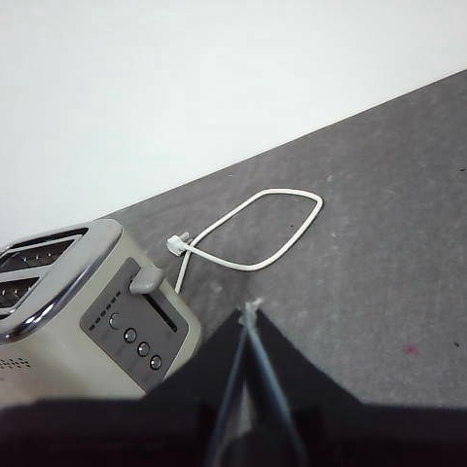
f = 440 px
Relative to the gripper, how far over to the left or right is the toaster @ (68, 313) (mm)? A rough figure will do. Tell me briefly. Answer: For the toaster @ (68, 313): 150 mm left.
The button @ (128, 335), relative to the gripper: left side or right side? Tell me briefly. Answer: From what I can see, left.
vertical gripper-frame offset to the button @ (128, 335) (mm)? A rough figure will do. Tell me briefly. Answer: Roughly 159 mm down.
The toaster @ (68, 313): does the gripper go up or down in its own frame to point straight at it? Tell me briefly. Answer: It's down.
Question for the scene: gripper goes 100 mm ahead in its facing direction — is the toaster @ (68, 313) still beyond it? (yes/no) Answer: yes
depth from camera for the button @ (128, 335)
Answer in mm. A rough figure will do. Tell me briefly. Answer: I'd say 398 mm.
